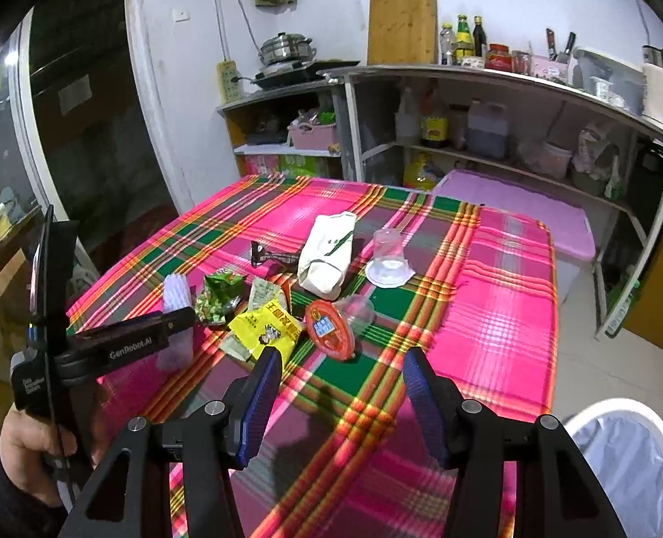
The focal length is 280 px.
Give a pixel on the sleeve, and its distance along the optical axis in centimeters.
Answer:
(177, 293), 24.6 centimeters

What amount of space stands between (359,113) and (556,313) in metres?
0.882

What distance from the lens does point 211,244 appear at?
36.4 centimetres

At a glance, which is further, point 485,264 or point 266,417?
point 485,264

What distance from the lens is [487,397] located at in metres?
0.149

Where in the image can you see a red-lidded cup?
(330, 328)

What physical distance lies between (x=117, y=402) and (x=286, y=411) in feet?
0.564

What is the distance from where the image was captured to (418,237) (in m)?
0.303

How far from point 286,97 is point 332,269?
1.170m

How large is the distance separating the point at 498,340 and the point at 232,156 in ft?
4.662

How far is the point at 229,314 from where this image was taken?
0.245 metres

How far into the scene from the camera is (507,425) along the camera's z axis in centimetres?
6.0

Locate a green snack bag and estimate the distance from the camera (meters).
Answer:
[218,295], 0.226 meters

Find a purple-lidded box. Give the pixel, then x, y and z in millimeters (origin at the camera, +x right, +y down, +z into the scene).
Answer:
(531, 208), at (608, -196, 671)

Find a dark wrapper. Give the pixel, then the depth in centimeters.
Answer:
(270,255), 26.5 centimeters

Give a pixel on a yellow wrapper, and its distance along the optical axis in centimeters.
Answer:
[266, 331], 19.5 centimeters

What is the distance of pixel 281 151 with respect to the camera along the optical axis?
109.3 cm

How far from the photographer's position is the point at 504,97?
2.464 feet

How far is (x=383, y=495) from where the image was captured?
11.5 centimetres

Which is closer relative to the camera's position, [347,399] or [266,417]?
[266,417]

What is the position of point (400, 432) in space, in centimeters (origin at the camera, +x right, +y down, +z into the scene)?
(4.2, 10.0, 14.5)

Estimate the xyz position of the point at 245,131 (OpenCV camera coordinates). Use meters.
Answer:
(-0.439, -0.707, 1.241)
